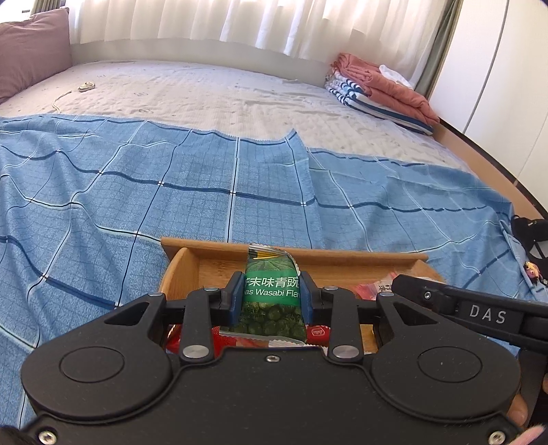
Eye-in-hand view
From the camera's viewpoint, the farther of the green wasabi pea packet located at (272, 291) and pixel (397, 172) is pixel (397, 172).
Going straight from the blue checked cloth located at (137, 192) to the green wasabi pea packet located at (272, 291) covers 27.3 centimetres.
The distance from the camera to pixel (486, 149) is 85.3 centimetres.
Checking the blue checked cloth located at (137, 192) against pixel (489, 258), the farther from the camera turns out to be pixel (489, 258).
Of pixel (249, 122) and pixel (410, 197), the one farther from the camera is pixel (249, 122).
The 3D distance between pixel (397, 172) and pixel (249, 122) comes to 40.4 centimetres.
